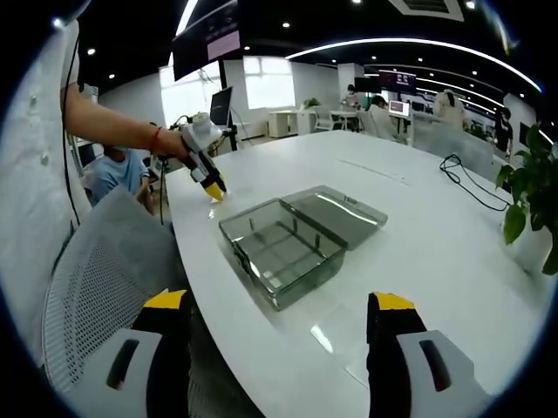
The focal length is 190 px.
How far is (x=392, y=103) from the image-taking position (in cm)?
200.5

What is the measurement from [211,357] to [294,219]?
0.777 ft

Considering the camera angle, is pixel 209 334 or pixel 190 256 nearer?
pixel 209 334

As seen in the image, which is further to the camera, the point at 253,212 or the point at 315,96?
the point at 315,96

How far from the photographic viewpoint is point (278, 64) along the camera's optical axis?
14.015ft

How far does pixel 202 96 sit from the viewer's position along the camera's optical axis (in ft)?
12.366

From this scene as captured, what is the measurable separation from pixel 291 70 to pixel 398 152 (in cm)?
565.2

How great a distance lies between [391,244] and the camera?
0.262m

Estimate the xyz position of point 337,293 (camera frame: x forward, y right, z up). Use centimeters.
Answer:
(20.7, 7.2, -10.0)

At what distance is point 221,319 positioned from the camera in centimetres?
18.7

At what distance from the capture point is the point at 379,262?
0.236 meters

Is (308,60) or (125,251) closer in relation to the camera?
(125,251)

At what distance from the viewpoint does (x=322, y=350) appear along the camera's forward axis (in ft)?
0.485

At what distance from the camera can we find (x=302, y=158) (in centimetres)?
66.5

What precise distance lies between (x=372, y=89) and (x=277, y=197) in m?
3.707

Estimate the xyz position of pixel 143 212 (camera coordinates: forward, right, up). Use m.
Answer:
(0.280, -0.258, 0.000)

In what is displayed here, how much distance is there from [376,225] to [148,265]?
1.176 ft

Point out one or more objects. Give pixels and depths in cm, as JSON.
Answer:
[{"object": "box", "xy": [261, 278], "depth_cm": 18.7}]
